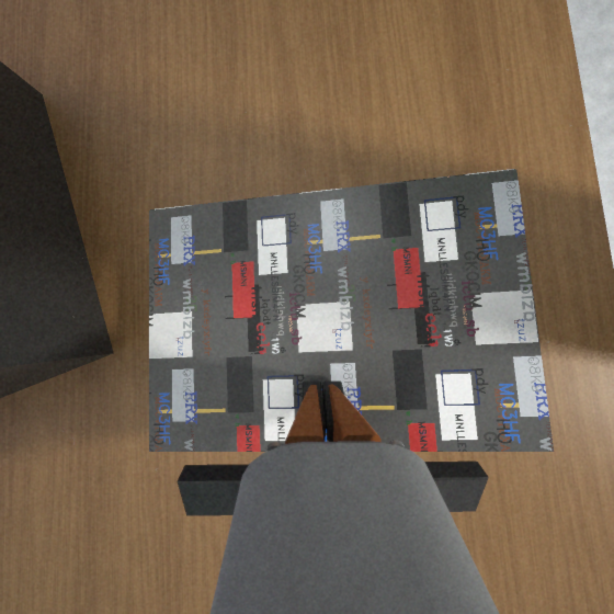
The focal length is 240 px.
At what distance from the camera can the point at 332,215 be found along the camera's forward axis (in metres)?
0.133

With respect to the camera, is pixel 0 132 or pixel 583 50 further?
pixel 583 50

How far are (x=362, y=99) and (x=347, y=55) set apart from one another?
0.110 ft

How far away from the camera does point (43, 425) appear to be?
163 millimetres

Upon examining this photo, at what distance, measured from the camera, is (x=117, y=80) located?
17.8cm

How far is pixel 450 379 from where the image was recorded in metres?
0.120

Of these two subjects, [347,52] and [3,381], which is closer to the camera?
[3,381]

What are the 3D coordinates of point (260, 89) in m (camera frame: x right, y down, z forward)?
(-0.032, -0.148, 0.165)

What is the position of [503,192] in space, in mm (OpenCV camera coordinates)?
(100, -58, 124)

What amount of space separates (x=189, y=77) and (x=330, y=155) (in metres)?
0.119

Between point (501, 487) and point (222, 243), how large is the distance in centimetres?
20.3

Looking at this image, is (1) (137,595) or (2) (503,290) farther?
(1) (137,595)

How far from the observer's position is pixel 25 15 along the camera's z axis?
0.193 meters

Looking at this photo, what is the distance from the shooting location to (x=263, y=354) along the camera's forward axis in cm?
13.1

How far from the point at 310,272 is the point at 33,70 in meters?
0.274

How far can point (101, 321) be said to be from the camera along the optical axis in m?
0.161

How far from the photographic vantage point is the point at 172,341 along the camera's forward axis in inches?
5.41
